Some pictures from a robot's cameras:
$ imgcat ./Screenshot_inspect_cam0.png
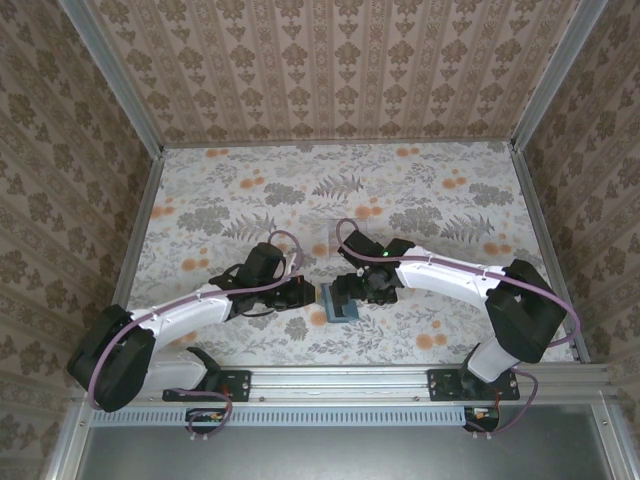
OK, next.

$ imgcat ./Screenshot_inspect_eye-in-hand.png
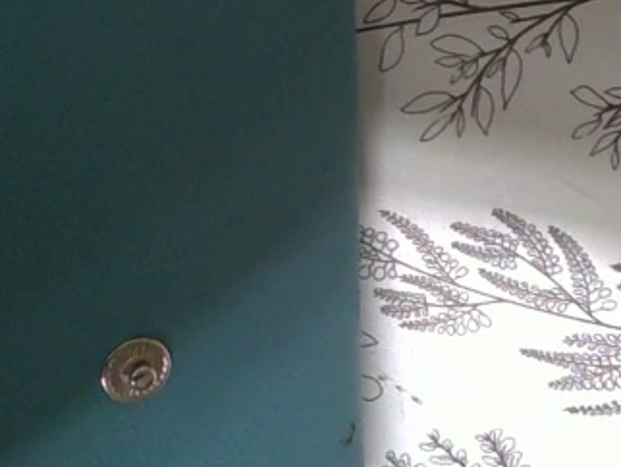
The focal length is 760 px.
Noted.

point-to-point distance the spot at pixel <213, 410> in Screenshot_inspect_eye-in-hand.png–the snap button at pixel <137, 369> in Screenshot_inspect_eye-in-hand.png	1.6 centimeters.
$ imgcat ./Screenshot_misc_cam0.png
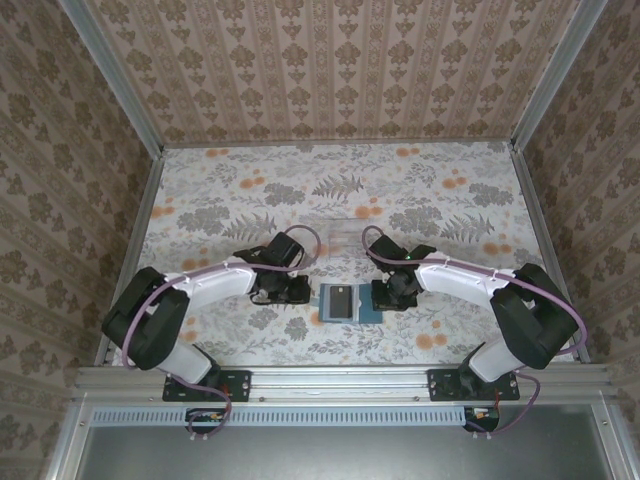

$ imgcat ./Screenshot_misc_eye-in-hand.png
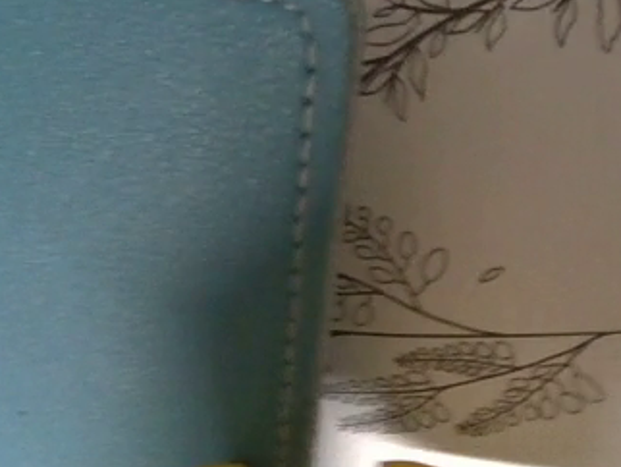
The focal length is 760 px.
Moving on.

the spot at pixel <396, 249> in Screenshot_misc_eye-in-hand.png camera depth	9.1 centimeters.
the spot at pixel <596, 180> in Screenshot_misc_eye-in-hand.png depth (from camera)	8.3 centimeters.
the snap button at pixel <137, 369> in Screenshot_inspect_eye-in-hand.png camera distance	9.7 centimeters.
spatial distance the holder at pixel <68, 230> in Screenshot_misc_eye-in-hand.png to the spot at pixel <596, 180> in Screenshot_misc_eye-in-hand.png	6.1 centimeters.
